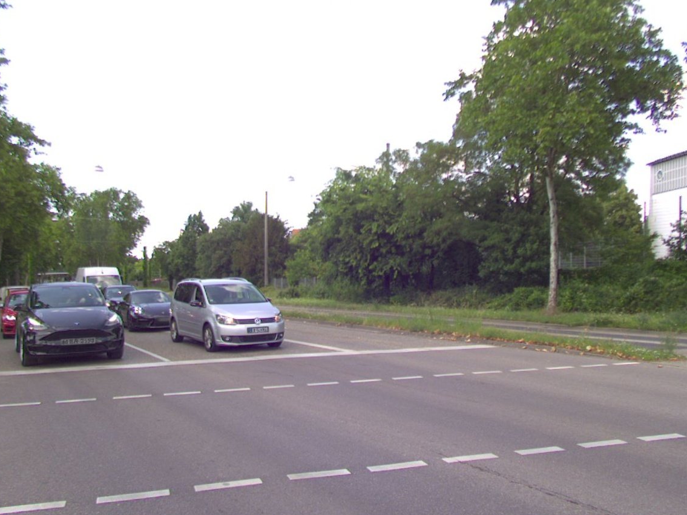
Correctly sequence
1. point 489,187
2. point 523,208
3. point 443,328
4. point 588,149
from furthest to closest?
point 523,208
point 489,187
point 588,149
point 443,328

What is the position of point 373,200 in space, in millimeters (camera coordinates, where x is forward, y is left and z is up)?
(34700, -1637, 3179)

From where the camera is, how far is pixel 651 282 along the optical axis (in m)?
26.6

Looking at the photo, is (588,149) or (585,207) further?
(585,207)

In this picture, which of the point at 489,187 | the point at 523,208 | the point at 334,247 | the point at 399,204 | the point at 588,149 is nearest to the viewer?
the point at 588,149

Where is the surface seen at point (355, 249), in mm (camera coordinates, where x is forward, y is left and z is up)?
(35229, -651, 465)

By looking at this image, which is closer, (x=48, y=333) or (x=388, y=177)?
(x=48, y=333)

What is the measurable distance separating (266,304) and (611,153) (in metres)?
26.5

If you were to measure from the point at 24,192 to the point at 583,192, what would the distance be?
112 ft

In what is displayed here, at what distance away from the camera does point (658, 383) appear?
8.77 metres

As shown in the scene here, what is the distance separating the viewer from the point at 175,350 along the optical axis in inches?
543

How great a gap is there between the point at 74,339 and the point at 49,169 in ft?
119

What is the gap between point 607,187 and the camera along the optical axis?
2614 centimetres

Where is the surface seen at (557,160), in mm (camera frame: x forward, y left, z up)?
(25692, -8828, 3890)

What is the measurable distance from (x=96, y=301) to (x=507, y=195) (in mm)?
24985

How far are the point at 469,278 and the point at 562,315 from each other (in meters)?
10.4

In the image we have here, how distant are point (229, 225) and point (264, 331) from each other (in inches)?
2649

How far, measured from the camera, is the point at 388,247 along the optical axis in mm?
35736

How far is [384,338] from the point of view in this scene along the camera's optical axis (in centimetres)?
1600

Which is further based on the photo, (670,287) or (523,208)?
(523,208)

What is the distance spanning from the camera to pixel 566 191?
104 ft

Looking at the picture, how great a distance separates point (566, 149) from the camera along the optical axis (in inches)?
1024

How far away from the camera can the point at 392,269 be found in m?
36.5
